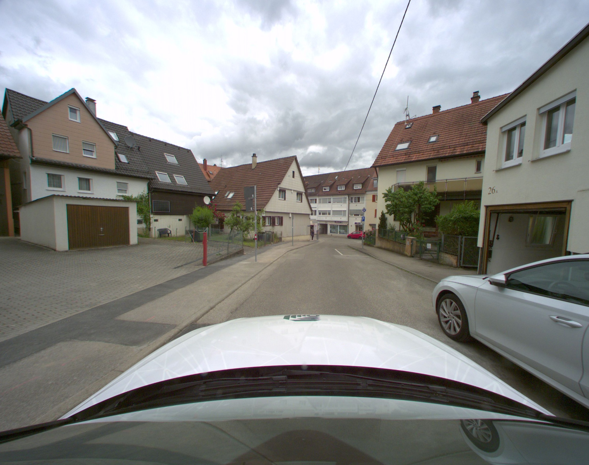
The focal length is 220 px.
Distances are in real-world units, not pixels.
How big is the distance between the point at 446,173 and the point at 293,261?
14322 mm

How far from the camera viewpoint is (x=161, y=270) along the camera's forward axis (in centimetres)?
784

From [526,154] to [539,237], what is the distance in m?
3.39

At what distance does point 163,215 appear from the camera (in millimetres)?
21435

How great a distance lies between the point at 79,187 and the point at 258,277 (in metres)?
17.7

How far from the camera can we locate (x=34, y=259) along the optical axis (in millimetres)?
8544

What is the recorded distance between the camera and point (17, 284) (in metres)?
5.68

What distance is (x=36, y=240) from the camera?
11191 millimetres

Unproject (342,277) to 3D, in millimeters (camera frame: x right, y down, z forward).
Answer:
(1474, 1531, 7422)

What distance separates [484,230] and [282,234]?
19459 millimetres

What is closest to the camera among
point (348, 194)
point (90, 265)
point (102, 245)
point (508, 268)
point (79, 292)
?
point (508, 268)

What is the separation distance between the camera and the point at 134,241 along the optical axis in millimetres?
12682

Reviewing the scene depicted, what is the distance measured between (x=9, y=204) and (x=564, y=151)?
2536cm

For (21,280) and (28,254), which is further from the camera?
(28,254)

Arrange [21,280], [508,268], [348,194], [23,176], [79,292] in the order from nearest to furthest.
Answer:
[508,268]
[79,292]
[21,280]
[23,176]
[348,194]

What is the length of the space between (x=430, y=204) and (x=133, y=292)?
16.6 metres

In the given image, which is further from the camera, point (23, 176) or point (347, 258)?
point (23, 176)

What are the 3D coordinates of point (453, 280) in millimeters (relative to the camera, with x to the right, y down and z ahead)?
(2348, 731, 3347)

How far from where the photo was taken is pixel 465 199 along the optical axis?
601 inches

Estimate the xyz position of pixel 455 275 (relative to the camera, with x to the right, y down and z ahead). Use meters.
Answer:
(2.46, 0.68, 3.47)

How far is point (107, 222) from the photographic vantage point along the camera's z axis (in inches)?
454

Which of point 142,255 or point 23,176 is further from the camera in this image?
point 23,176

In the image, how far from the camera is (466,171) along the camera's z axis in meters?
16.2
